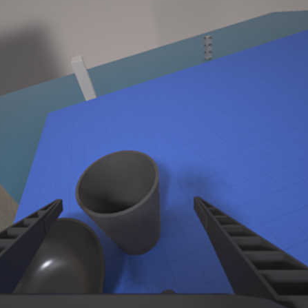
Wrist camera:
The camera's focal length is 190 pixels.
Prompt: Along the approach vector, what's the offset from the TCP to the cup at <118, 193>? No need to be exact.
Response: roughly 10 cm

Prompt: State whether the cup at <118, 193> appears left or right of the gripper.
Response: left

